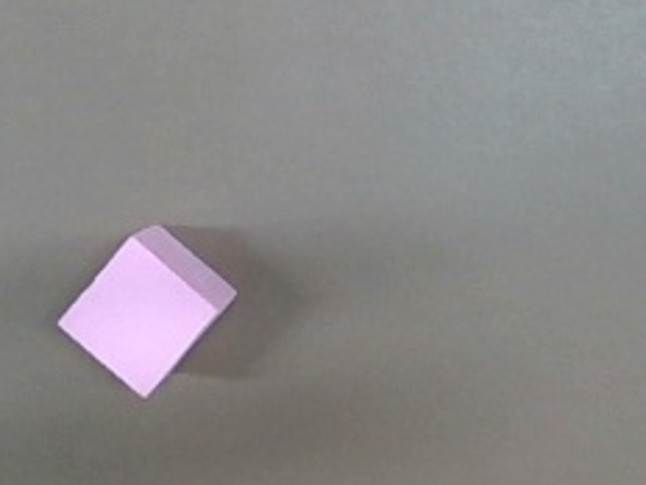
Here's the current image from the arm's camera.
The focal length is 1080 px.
### If I push the pink block at x=148, y=313 from its right side, will it move away from the centre or toward the centre of the photo?
away from the centre

### To centre the pink block at x=148, y=313 in view, should the wrist camera pan right or left?
left

